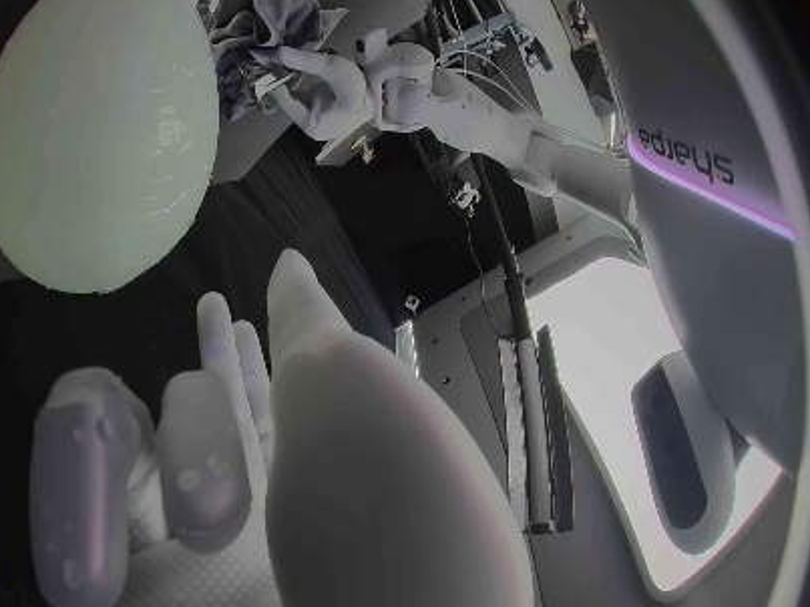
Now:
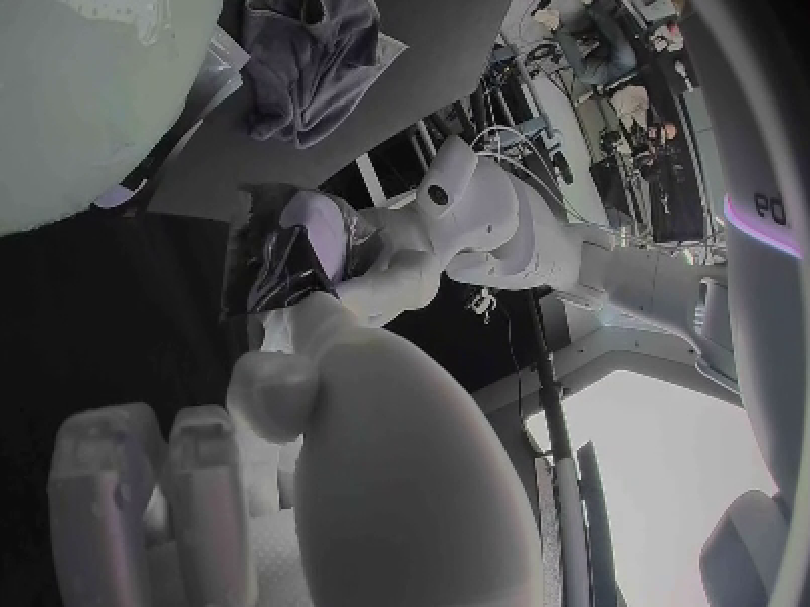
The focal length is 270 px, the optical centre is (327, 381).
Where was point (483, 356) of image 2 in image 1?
[471, 249]
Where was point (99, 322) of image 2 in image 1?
[115, 302]
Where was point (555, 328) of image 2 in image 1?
[542, 216]
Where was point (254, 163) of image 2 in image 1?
[229, 136]
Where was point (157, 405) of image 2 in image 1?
[177, 354]
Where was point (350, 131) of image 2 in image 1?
[309, 83]
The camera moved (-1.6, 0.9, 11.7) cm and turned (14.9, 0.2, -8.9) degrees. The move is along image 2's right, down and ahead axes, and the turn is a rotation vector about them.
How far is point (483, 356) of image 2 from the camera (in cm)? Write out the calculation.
Match in image 1: (471, 249)
Lens distortion: too large to triangulate
Depth ~ 247.7 cm
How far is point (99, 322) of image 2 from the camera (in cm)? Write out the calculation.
Match in image 1: (115, 302)
Lens distortion: too large to triangulate
Depth ~ 47.2 cm
